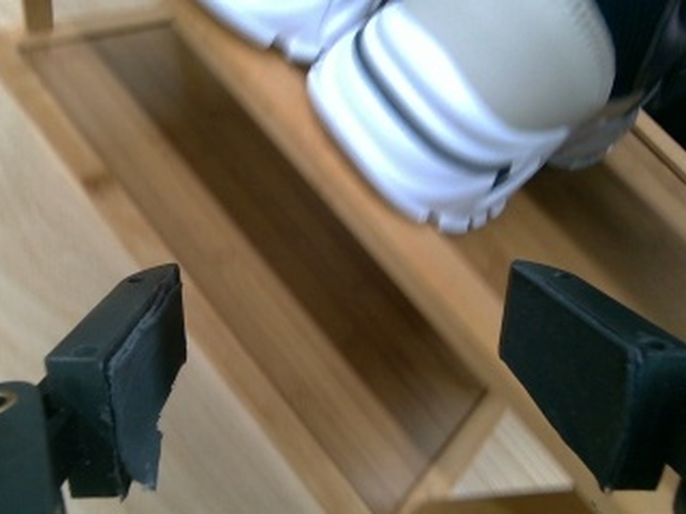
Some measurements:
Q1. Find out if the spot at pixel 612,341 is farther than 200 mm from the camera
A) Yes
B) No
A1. B) No

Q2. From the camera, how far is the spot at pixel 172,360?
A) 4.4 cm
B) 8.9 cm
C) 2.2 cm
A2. B) 8.9 cm

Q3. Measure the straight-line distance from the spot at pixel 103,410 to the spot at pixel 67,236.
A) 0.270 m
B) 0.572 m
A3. A) 0.270 m

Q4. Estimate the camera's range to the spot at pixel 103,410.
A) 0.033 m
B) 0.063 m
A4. B) 0.063 m

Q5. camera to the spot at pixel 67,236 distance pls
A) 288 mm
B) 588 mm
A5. A) 288 mm

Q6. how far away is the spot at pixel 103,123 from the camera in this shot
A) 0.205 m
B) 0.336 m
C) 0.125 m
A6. B) 0.336 m

